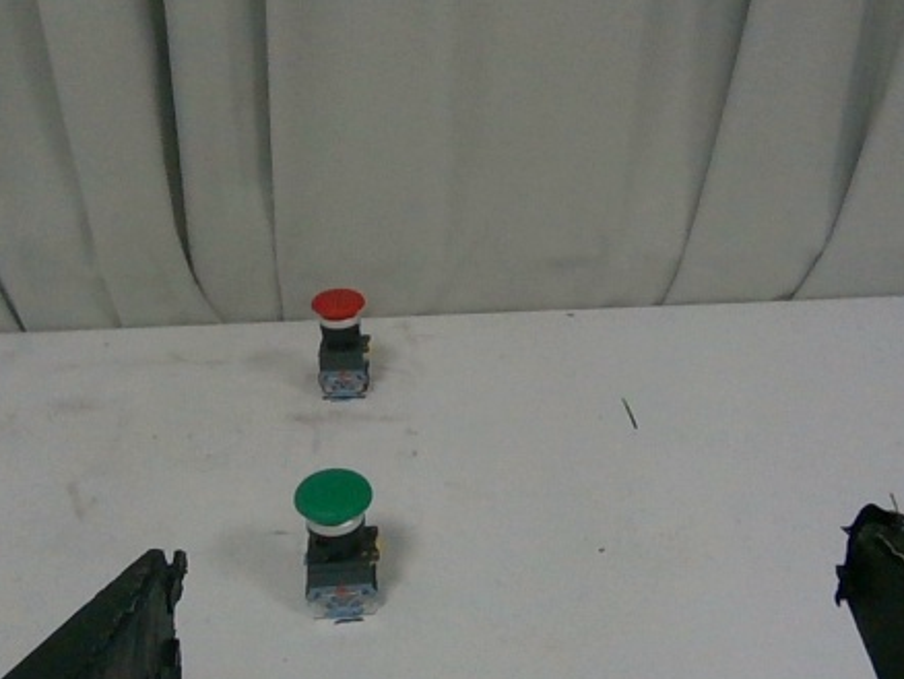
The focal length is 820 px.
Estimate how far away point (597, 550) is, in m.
0.469
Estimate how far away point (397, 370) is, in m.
0.644
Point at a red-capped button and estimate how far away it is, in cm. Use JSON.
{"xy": [335, 306], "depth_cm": 58.3}
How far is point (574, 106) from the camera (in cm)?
60.5
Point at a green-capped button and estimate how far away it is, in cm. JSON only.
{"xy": [335, 498], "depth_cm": 40.1}
